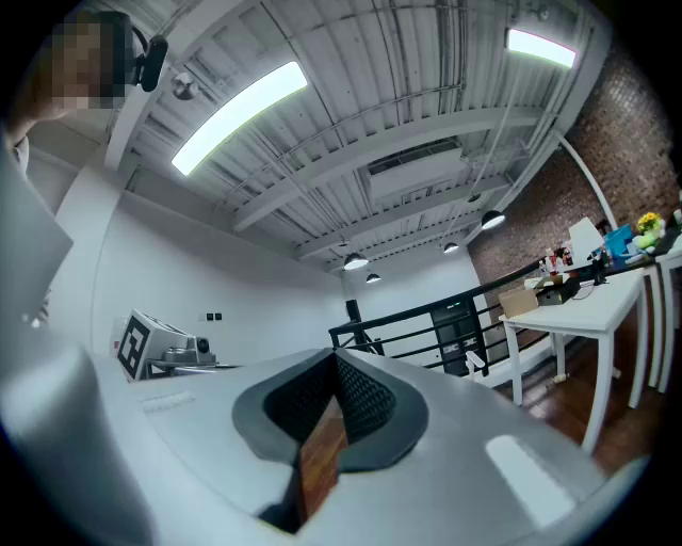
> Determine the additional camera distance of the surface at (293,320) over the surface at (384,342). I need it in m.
around 1.70 meters
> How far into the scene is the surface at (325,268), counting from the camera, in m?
around 5.52 meters
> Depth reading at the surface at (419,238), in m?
around 4.92 meters
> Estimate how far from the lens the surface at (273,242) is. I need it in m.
around 3.30 meters
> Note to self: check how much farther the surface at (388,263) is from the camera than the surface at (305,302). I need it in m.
around 2.76 meters
